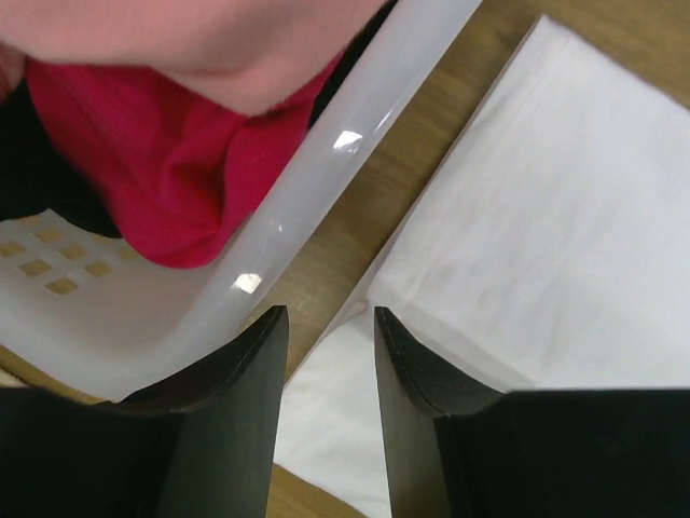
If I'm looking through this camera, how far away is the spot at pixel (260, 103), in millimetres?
97 millimetres
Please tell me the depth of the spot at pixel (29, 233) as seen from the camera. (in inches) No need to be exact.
5 inches
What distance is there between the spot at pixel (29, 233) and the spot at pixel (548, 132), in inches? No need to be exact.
8 inches
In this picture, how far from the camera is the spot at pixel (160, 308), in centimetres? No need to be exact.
13 centimetres
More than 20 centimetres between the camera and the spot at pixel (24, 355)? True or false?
false
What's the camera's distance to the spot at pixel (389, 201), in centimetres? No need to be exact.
20 centimetres
